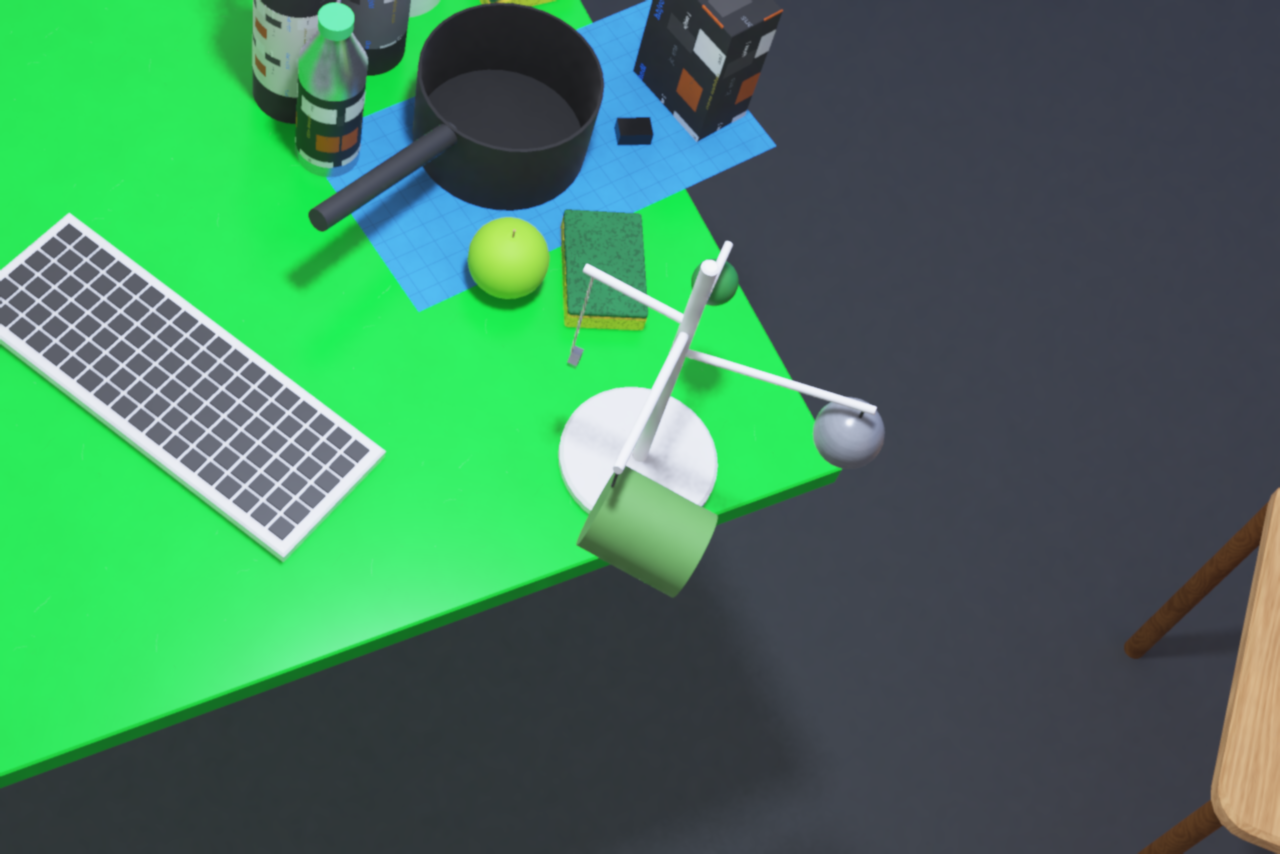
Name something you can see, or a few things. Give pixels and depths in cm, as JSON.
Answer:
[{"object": "ball", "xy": [848, 436], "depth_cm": 152.1}, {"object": "mug", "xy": [647, 531], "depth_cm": 143.3}]

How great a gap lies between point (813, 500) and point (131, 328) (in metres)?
1.151

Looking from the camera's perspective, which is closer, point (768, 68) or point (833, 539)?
point (833, 539)

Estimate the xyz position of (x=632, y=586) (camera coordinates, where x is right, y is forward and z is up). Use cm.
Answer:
(-1.0, 248.7, -20.3)

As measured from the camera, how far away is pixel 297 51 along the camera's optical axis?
5.675 feet

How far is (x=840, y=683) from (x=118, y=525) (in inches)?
44.64

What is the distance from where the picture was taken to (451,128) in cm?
173.1

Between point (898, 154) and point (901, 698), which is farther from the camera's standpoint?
point (898, 154)

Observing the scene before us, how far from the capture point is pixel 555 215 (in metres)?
1.822

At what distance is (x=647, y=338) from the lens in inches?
69.91

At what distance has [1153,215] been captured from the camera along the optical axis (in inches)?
115.48

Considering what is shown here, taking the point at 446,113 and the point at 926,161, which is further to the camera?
the point at 926,161

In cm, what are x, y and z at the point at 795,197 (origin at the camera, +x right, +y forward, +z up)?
(22.5, 283.1, 33.2)

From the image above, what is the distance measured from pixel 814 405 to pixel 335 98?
1120 mm

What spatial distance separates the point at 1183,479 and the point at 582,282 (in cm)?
126.5

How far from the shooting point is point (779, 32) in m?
2.976

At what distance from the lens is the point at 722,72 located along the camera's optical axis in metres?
1.803

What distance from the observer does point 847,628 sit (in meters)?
2.512
